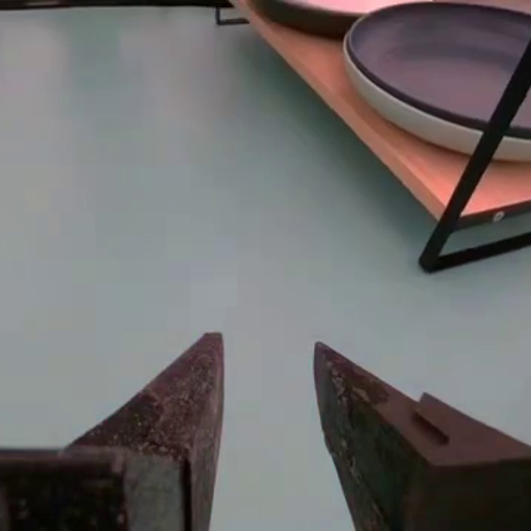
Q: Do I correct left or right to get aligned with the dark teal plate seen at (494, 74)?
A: right
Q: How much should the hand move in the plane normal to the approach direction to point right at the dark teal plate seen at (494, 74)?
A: right 0.202 m, then up 0.068 m
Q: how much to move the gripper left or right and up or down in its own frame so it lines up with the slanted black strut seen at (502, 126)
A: right 0.131 m, then up 0.039 m
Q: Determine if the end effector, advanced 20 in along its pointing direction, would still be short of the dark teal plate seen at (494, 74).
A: no
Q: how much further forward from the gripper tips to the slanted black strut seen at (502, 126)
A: 0.151 m
